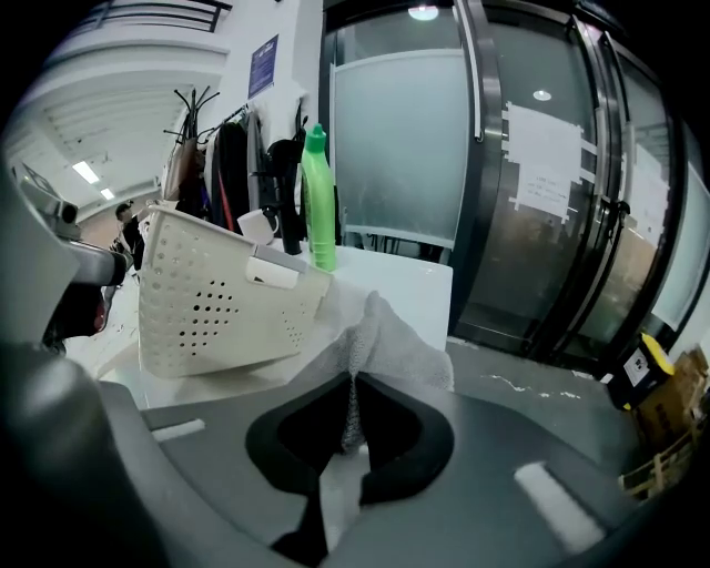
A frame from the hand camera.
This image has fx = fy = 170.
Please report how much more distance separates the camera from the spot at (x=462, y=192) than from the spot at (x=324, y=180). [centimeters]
about 55.9 cm
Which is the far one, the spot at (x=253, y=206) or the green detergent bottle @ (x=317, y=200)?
the spot at (x=253, y=206)
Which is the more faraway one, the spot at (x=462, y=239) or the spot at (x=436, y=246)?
the spot at (x=436, y=246)
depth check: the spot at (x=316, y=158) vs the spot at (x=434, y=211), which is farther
the spot at (x=434, y=211)
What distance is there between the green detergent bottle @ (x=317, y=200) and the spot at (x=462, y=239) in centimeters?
about 89.6 cm
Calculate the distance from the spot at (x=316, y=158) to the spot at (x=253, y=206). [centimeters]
about 66.3 cm
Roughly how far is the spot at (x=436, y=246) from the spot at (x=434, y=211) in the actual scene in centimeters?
about 24.8 cm
